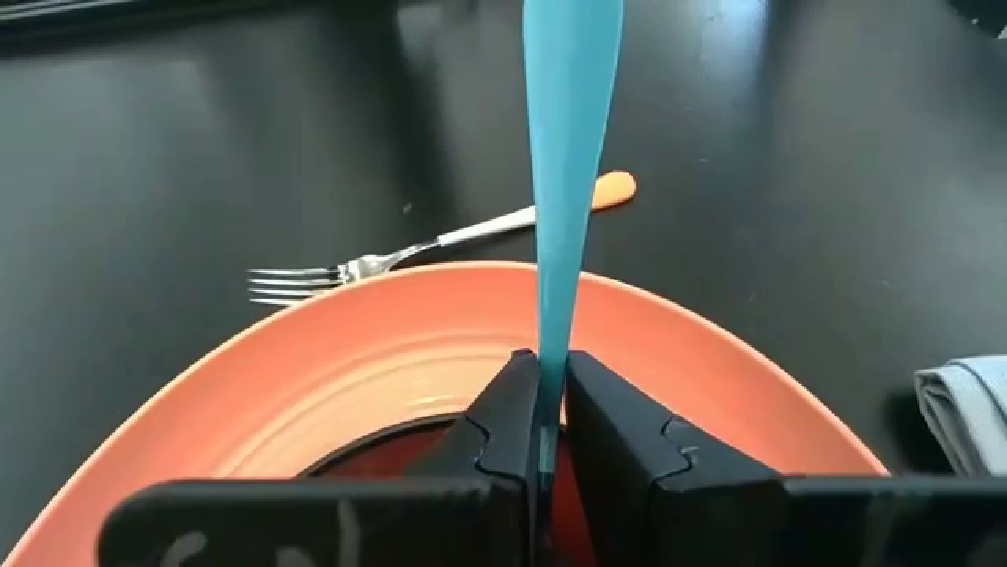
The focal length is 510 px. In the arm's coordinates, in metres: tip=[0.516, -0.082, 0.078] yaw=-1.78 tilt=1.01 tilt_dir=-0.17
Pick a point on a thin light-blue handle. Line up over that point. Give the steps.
Thin light-blue handle: pixel (565, 189)
Going straight down, the gripper lands at: (554, 377)
Offset right in the picture ≈ 0.002 m
Offset up in the picture ≈ 0.009 m
Picture right, in the arm's axes = (cos(yaw), sin(yaw)) = (cos(-1.78), sin(-1.78)) = (-0.208, -0.978)
Picture up, in the arm's axes = (-sin(yaw), cos(yaw)) = (0.978, -0.208)
Move = offset right × picture right + offset up × picture up = 0.002 × (-0.208, -0.978) + 0.009 × (0.978, -0.208) = (0.008, -0.004) m
Goal = tip + move = (0.516, -0.082) + (0.008, -0.004) = (0.524, -0.086) m
Length of the move = √(0.008² + (-0.004)²) = 0.009 m
Lined up before moving (within 0.02 m)? 0.009 < 0.02, so yes
